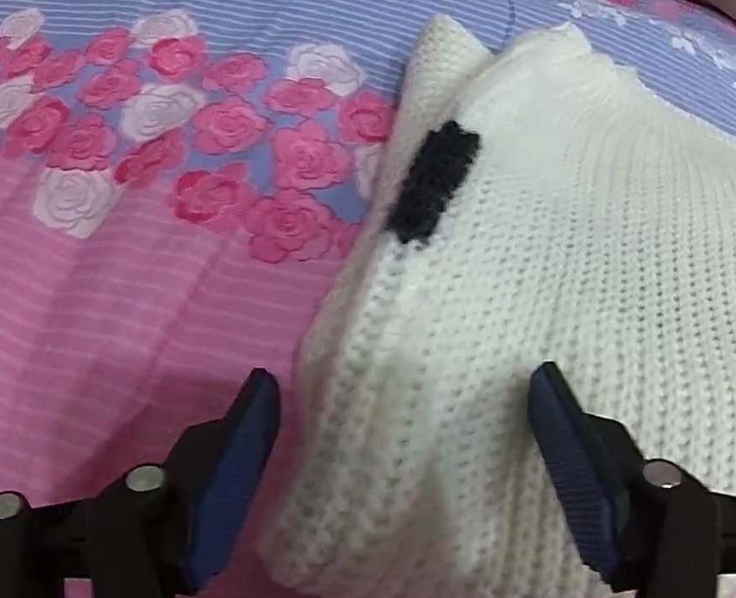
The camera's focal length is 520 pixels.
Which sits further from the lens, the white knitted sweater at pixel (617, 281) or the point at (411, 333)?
The white knitted sweater at pixel (617, 281) is the farther one.
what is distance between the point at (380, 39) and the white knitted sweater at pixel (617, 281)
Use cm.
Estimated: 15.9 centimetres.
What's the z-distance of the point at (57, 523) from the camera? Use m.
Somewhere near 0.069 metres.
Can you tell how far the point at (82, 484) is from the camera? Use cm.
It's 11.9 centimetres away.
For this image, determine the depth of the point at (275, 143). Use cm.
Estimated at 18.0 centimetres.
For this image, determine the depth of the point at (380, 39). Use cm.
That's 21.9 centimetres.
